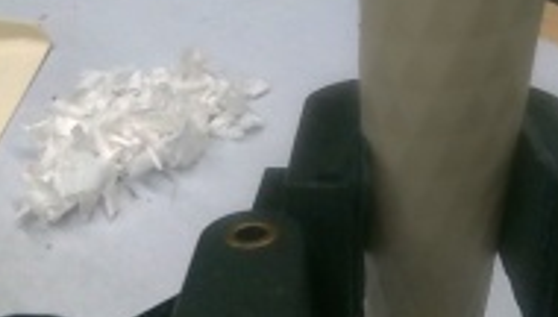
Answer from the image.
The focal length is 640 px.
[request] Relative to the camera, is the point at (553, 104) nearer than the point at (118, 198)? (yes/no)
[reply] yes
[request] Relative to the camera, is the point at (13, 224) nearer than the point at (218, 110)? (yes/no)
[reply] yes
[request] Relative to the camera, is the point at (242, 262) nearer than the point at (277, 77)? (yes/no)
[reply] yes
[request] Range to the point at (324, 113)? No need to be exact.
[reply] 96 millimetres
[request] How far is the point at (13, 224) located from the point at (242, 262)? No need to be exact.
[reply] 280 millimetres
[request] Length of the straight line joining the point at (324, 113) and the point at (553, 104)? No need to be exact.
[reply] 35 millimetres
